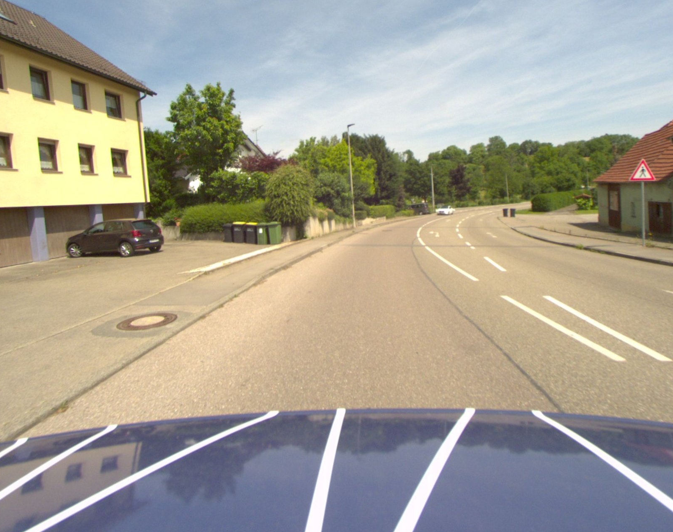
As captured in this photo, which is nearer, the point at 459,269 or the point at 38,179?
the point at 459,269

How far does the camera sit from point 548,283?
8.76 m

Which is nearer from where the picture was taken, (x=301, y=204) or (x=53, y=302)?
(x=53, y=302)

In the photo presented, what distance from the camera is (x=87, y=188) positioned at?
16.4 meters

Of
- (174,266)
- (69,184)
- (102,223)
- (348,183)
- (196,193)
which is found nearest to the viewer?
(174,266)

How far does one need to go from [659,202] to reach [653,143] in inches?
452

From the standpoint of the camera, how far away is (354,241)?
68.5 feet

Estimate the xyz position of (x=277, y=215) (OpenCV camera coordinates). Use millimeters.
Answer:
(-2886, -2488, 18563)

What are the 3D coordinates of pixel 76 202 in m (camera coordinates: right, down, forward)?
(-10.89, -2.71, 15.98)

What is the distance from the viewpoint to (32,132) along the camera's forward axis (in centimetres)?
1396

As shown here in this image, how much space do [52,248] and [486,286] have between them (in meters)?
16.4

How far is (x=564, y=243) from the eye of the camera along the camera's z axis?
17358 millimetres

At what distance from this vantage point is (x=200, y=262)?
13.1m

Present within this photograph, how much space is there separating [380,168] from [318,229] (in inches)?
1020

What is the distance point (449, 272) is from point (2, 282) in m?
13.0

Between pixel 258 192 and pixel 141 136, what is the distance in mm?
6635

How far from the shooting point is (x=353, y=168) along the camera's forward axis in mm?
37393

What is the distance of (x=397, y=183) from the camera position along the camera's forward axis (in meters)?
47.3

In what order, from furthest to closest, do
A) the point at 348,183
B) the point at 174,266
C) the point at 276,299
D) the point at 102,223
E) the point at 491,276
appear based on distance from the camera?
1. the point at 348,183
2. the point at 102,223
3. the point at 174,266
4. the point at 491,276
5. the point at 276,299

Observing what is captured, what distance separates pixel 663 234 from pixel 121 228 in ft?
87.4

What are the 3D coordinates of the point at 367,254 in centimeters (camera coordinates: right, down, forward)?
(123, -53, 1515)

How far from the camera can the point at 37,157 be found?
1421 cm
